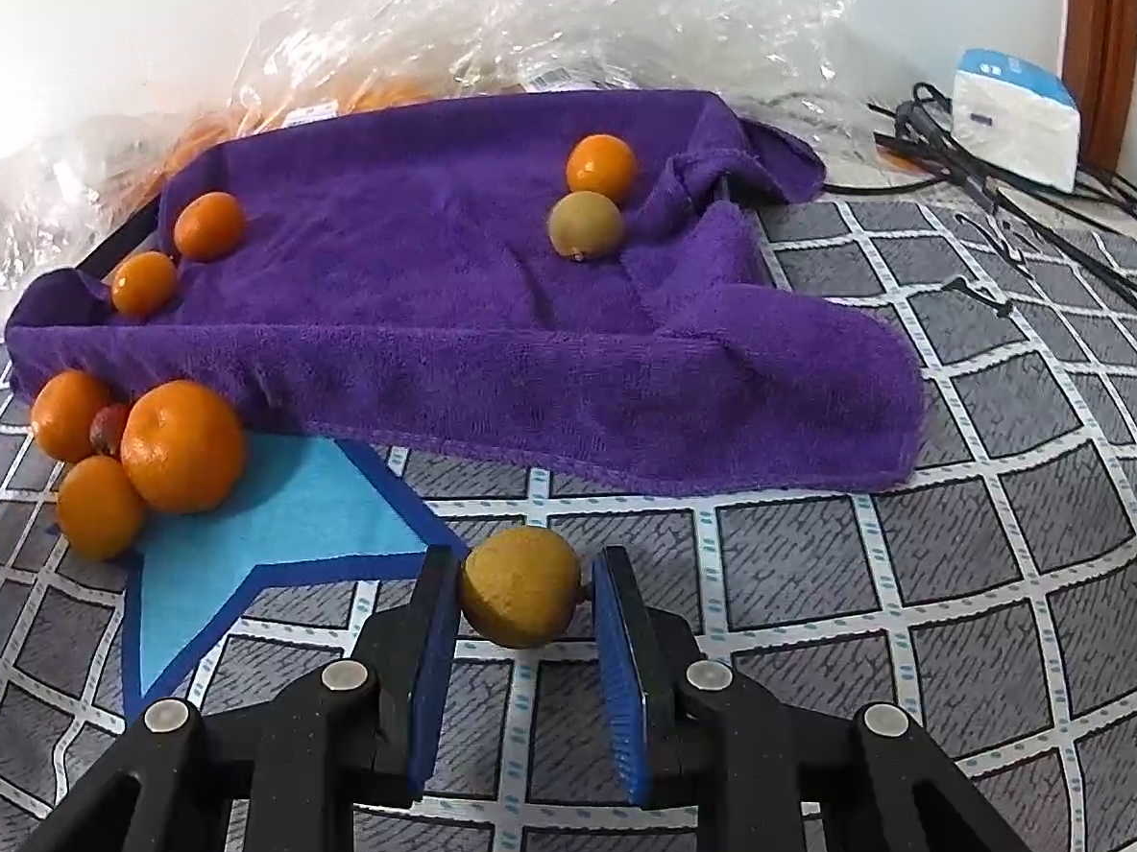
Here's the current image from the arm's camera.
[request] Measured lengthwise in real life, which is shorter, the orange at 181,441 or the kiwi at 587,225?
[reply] the kiwi
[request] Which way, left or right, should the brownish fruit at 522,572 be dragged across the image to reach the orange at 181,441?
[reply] left
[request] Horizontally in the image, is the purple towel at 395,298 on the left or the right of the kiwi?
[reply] left
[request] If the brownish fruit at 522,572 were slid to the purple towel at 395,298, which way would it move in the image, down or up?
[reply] up
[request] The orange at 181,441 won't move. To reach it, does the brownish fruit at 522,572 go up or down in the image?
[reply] up
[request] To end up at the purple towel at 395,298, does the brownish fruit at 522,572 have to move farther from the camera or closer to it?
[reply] farther
